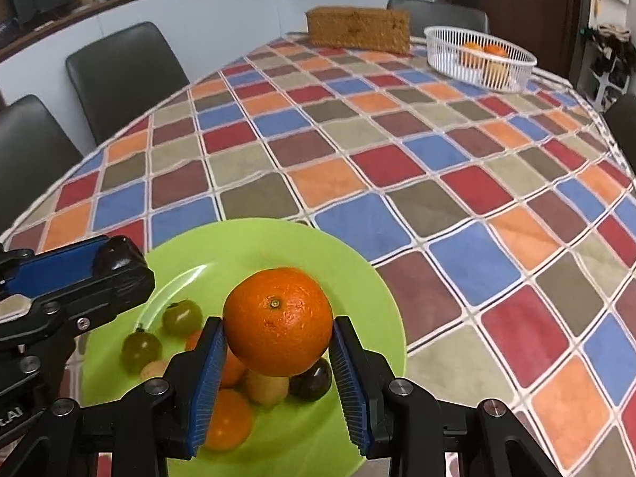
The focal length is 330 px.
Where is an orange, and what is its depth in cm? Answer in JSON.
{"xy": [277, 315], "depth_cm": 10.3}
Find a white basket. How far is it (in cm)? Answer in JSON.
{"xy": [471, 66], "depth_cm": 47.4}
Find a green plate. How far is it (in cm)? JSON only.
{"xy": [298, 454], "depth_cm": 15.1}
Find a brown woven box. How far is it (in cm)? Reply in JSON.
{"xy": [333, 26], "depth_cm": 66.6}
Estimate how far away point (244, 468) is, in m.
0.149
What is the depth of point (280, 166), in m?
0.359
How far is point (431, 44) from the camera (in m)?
0.544
